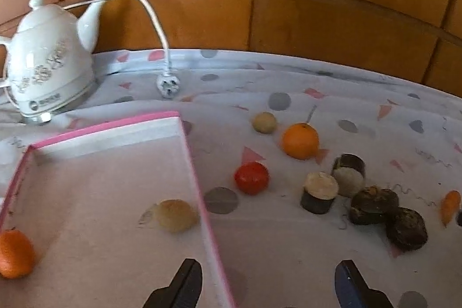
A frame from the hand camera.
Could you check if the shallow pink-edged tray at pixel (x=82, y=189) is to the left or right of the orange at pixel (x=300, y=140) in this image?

left

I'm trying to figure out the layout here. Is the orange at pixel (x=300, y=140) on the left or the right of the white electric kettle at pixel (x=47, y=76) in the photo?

right

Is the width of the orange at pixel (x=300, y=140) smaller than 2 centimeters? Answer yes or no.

No.

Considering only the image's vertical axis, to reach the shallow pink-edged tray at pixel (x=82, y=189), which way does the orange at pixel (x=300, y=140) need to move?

down

